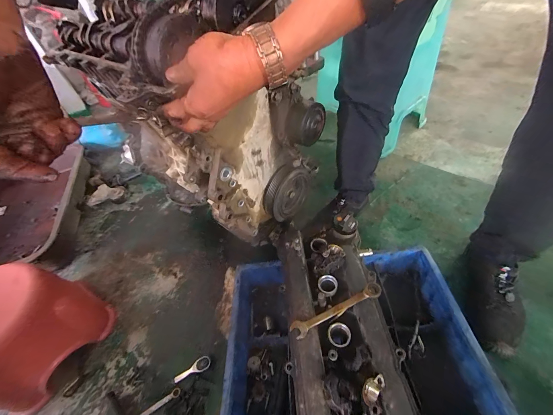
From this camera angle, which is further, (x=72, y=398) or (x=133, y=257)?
(x=133, y=257)

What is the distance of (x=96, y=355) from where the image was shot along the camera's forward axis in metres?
0.557

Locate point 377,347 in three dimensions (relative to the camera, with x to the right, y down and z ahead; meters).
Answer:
(0.151, 0.210, 0.369)

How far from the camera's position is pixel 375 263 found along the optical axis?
1.897 ft

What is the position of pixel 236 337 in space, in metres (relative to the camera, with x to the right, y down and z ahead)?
(-0.079, 0.258, 0.487)

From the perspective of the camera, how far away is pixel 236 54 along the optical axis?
0.713 feet

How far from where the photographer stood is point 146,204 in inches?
34.37

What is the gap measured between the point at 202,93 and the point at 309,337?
0.363m

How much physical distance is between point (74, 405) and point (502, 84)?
1.678 meters

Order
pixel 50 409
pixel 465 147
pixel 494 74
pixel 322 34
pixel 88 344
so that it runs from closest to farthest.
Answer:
pixel 322 34 → pixel 50 409 → pixel 88 344 → pixel 465 147 → pixel 494 74

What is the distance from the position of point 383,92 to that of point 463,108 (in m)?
0.923

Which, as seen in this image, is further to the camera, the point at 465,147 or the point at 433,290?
the point at 465,147

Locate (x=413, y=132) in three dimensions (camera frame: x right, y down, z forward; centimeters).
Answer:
(53.6, -29.4, 96.4)

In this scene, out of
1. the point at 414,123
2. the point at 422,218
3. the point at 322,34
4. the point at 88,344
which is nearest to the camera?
the point at 322,34

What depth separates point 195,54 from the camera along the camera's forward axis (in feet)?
0.736

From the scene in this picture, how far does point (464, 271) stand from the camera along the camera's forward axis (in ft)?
1.933

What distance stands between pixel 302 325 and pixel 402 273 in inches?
12.96

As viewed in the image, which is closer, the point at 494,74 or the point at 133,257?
the point at 133,257

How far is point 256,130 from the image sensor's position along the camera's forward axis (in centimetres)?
43.8

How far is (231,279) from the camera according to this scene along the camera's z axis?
24.93 inches

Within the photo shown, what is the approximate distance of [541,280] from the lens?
0.628 m

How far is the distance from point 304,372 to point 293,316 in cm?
7.9

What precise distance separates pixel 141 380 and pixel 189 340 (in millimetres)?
114
